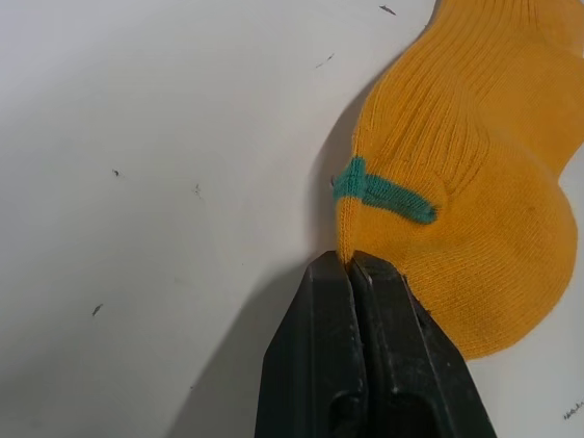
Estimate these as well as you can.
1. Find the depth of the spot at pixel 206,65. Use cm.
11.0
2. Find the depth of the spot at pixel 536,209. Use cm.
11.6
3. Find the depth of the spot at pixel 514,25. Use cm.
16.1
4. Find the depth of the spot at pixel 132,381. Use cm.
8.5
